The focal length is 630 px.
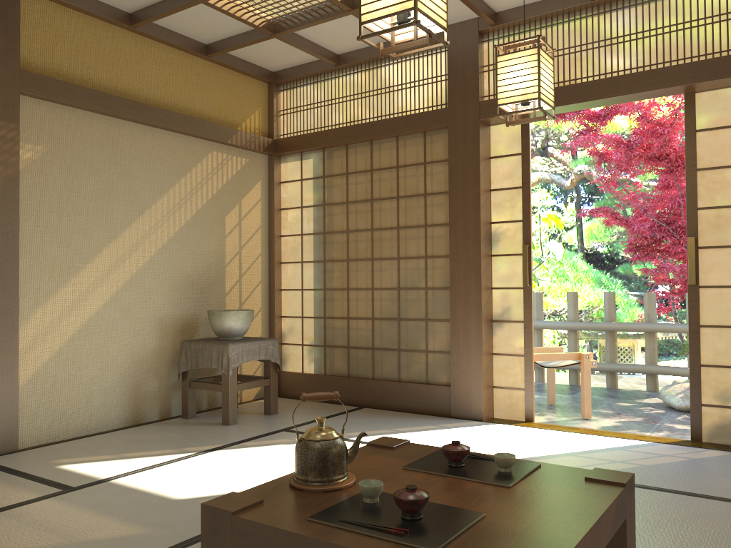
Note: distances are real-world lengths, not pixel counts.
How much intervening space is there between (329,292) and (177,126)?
1.86 meters

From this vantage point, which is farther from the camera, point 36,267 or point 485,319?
point 485,319

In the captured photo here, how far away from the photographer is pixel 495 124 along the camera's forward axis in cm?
483

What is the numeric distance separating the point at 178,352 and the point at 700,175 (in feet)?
12.9

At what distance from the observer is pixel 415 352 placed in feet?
16.6

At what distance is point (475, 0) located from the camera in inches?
171

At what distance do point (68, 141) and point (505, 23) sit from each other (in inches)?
125

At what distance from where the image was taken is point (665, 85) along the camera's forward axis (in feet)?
13.1

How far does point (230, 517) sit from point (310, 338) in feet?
12.8

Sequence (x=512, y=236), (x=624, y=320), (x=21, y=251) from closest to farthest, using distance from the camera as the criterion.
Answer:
(x=21, y=251) < (x=512, y=236) < (x=624, y=320)

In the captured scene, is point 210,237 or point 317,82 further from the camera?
point 317,82

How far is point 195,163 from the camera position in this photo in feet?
16.9

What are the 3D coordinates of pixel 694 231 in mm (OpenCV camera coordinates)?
(2102, -272, 4049)

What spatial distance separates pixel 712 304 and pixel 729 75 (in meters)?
1.39

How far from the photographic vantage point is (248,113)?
5.68 meters

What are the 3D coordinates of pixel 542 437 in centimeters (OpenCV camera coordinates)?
(115, 106, 411)

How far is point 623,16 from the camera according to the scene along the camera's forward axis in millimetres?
4214

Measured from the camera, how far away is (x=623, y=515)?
1982 millimetres

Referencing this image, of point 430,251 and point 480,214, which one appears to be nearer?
point 480,214

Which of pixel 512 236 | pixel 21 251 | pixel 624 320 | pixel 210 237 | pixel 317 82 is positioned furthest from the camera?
pixel 624 320

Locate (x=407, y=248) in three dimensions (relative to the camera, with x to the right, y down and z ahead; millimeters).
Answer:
(338, -205, 5130)

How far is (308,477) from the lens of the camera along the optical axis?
79.3 inches

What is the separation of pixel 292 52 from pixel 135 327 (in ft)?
8.59
